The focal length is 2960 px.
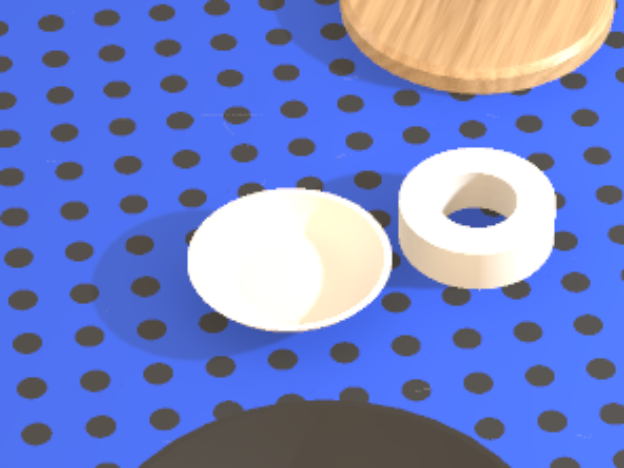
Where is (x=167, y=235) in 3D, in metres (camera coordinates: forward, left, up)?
(1.186, 0.058, 0.000)

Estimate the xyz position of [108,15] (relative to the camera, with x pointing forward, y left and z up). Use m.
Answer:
(1.286, 0.088, 0.094)

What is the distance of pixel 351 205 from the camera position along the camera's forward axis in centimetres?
117.6

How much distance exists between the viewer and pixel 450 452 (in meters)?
1.058

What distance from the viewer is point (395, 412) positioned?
41.91 inches

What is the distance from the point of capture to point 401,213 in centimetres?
116.6

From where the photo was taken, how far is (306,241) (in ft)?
3.860

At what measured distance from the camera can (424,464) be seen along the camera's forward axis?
1063mm

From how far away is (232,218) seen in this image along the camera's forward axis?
3.858 feet

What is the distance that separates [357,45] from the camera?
1.264 metres

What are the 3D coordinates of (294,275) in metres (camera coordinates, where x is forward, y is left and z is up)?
(1.163, 0.007, -0.016)

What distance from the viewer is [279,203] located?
1.182 m
